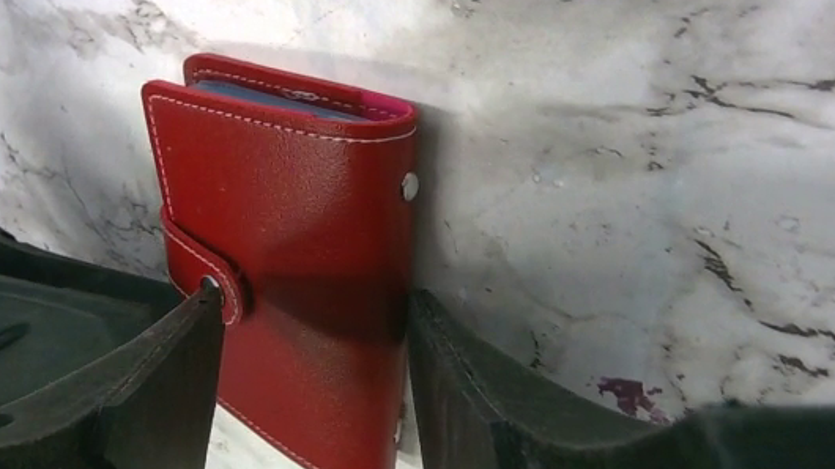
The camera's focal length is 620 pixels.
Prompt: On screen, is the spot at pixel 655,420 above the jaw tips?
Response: no

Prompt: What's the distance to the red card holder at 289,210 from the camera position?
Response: 14 centimetres

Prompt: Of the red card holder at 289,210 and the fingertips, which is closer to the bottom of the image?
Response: the fingertips

